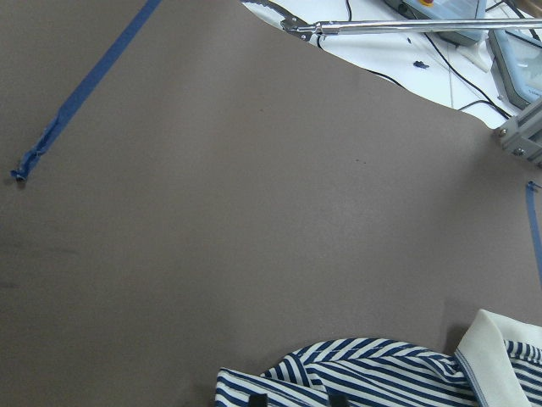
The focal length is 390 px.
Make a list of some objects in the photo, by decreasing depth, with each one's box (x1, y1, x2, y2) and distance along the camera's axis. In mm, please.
1. metal rod: [286, 19, 542, 36]; 568 mm
2. blue tape: [10, 0, 162, 181]; 268 mm
3. striped cloth: [215, 338, 542, 407]; 243 mm

